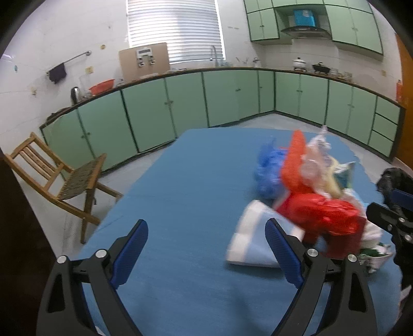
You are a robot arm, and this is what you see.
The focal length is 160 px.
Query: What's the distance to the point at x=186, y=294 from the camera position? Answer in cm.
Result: Looking through the camera, the point at x=186, y=294 is about 14.4 cm away.
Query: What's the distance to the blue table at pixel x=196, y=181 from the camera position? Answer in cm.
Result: Looking through the camera, the blue table at pixel x=196, y=181 is about 31.8 cm away.
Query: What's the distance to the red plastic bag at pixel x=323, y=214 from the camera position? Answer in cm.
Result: Looking through the camera, the red plastic bag at pixel x=323, y=214 is about 12.5 cm away.
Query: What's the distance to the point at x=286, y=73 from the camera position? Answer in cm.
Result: Looking through the camera, the point at x=286, y=73 is about 180.9 cm away.
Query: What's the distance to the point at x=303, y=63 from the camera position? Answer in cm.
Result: Looking through the camera, the point at x=303, y=63 is about 162.9 cm away.
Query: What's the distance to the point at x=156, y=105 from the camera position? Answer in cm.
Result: Looking through the camera, the point at x=156, y=105 is about 140.5 cm away.
